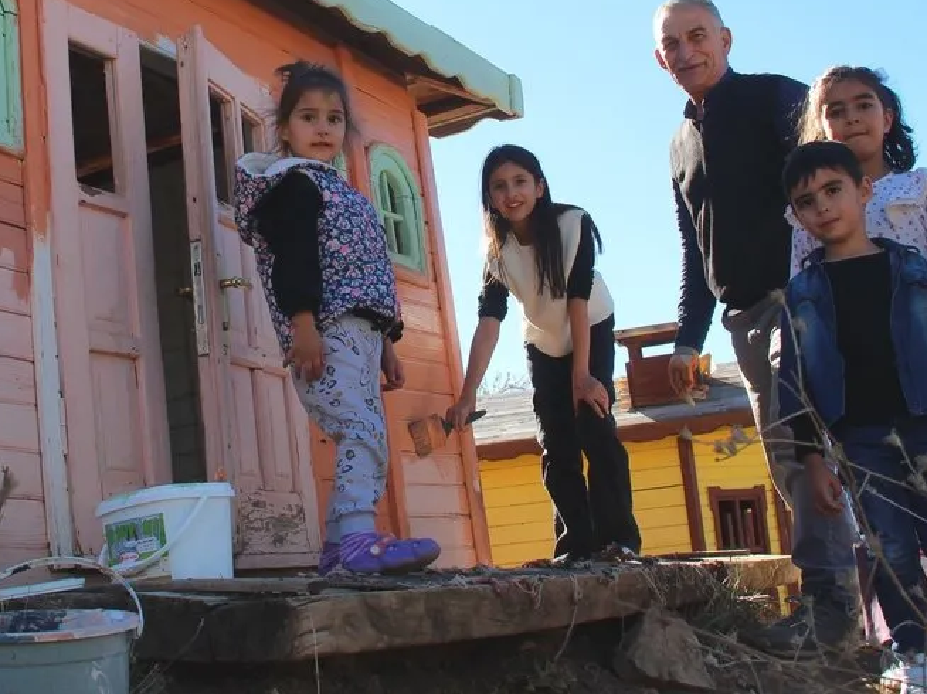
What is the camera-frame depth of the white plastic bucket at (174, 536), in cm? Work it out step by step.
Edges: (97, 518), (234, 518)
True size across the line of sight ~ 39.2 cm
Size in the image = 234 - 97 = 137 px
Focal length ~ 1400 px
Distance = focal length * true size / size in the image = 1400 * 39.2 / 137 = 400.6 cm
